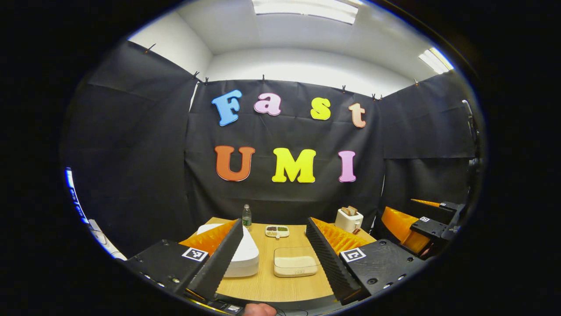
What is the depth value of the point at (207, 123), in cm? Digits only.
99.1
Depth reading at the point at (249, 66), in cm? Digits only.
110.2
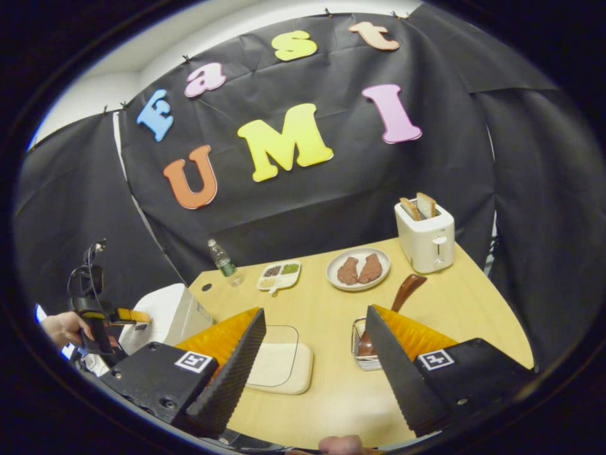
What is the depth value of the spoon seen at (403, 294), in cm? Digits only.
27.2
Depth reading at the point at (199, 282), in cm? Digits only.
88.6
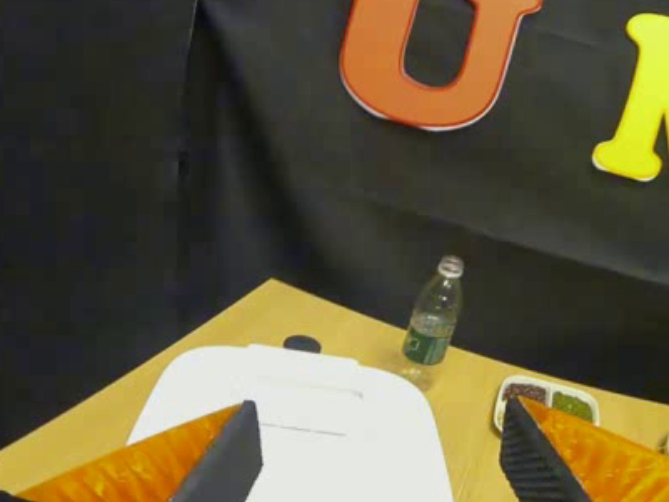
What is the depth value of the point at (561, 14), in cm? Digits only.
67.3
Depth reading at the point at (162, 296), in cm? Digits only.
103.7
